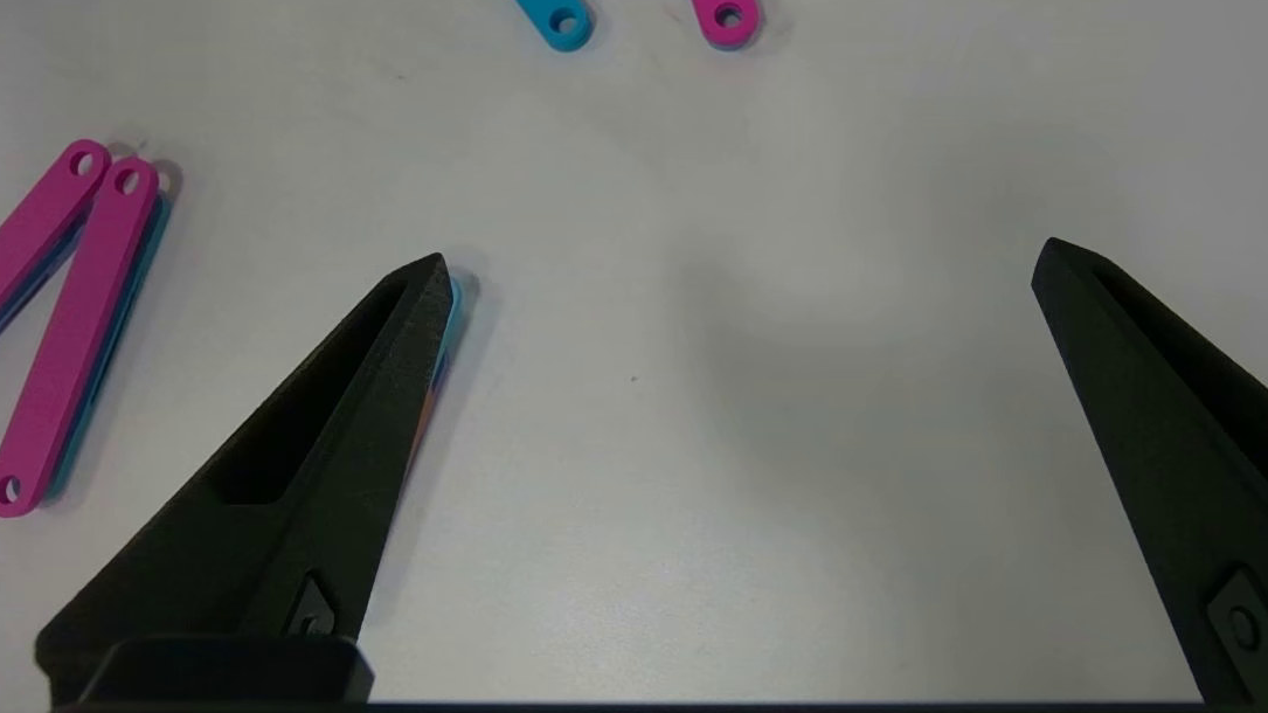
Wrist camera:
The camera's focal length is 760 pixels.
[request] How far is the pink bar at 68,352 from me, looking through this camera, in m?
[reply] roughly 0.262 metres
